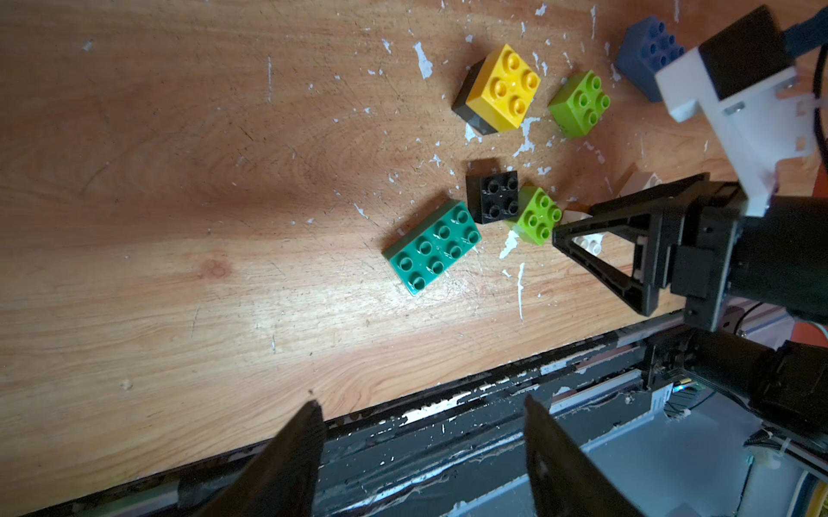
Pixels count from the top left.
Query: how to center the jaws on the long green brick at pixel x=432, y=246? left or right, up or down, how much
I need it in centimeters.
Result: Right: 0.9cm, up: 0.1cm.
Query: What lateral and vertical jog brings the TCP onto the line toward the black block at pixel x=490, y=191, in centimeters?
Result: Right: 5.0cm, up: 3.1cm.
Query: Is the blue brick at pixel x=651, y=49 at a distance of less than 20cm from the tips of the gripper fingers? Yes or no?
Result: No.
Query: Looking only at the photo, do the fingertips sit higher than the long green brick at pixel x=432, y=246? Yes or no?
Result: No.
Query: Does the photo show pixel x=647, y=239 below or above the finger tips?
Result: Above.
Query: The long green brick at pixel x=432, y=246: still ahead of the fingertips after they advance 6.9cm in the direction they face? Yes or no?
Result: Yes.
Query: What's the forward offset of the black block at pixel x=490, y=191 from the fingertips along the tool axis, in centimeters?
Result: Roughly 13.8cm.
